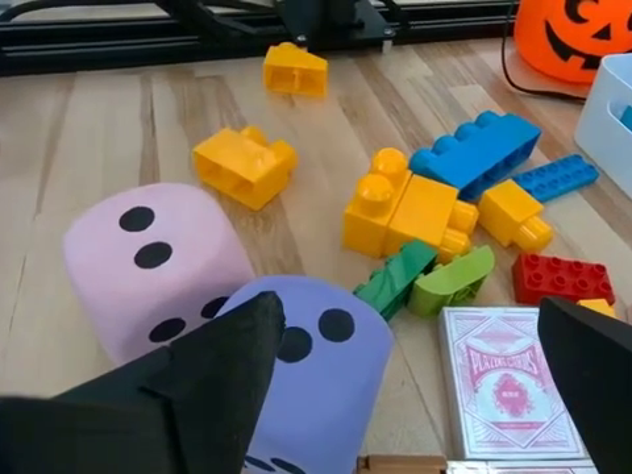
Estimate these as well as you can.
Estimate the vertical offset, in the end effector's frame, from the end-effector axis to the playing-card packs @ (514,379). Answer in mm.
Down by 109 mm.

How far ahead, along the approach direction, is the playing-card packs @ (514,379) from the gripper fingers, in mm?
110 mm.

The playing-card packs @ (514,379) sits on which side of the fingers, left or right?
Right.

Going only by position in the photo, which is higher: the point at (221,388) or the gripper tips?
The gripper tips.

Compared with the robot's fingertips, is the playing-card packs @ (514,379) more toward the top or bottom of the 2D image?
Bottom.

